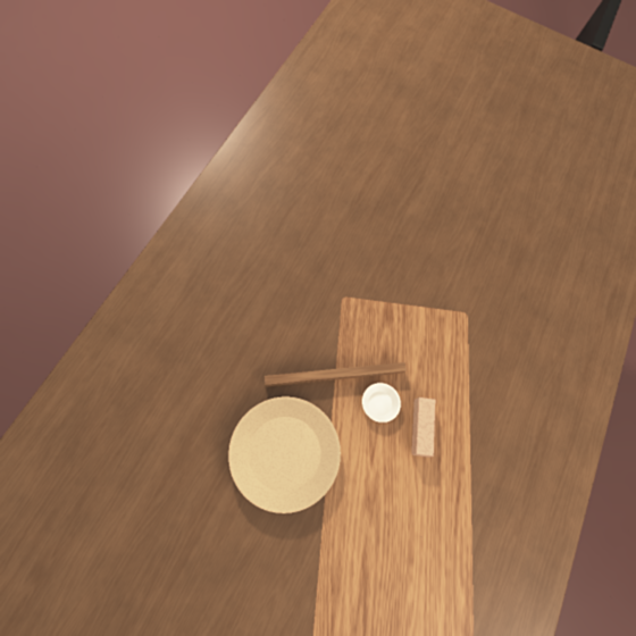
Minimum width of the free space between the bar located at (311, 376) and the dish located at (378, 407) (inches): 0.6 inches
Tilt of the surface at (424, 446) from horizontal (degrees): 0 deg
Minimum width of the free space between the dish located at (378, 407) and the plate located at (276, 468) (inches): 2.2 inches
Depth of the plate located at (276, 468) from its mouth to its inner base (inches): 0.6 inches
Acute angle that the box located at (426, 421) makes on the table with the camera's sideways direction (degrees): 83 deg
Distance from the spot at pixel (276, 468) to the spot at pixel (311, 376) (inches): 5.6 inches
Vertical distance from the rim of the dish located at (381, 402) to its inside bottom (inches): 0.3 inches
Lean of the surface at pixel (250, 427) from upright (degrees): 62 deg
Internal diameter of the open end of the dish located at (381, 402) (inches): 2.2 inches
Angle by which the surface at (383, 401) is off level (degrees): 1 deg
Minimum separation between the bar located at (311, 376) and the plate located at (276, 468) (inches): 0.8 inches
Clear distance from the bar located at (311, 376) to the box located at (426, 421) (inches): 1.8 inches
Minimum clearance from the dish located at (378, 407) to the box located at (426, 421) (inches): 1.0 inches
